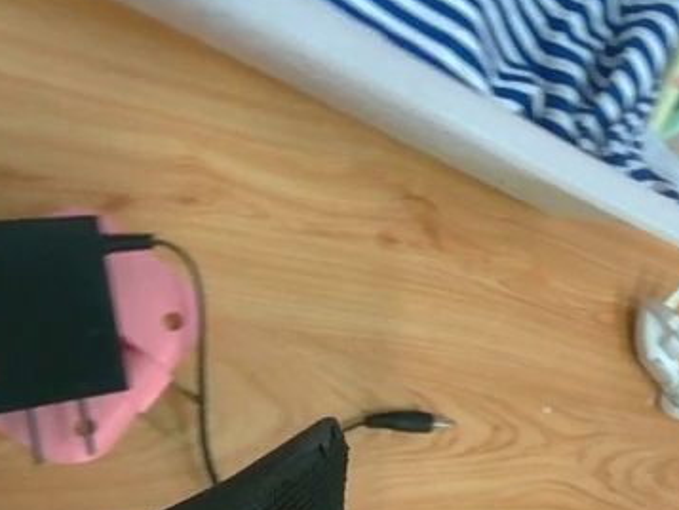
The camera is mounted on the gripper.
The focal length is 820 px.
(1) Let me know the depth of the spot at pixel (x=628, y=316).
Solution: 0.373m
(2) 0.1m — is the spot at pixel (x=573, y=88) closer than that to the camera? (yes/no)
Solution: no
